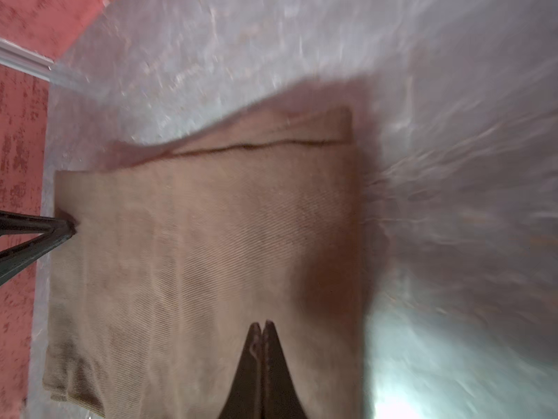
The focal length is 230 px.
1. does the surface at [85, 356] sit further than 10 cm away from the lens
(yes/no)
Yes
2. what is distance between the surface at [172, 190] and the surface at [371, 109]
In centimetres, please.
14.4 cm
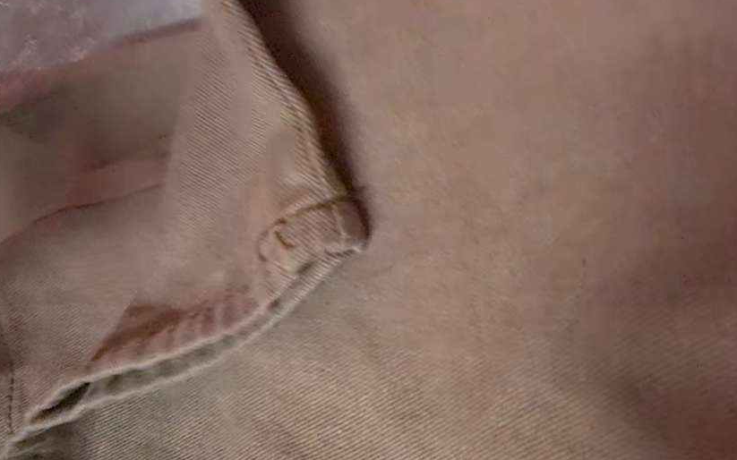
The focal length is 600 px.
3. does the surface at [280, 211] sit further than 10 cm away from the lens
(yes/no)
Yes
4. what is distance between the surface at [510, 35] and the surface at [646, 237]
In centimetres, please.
5.6 cm
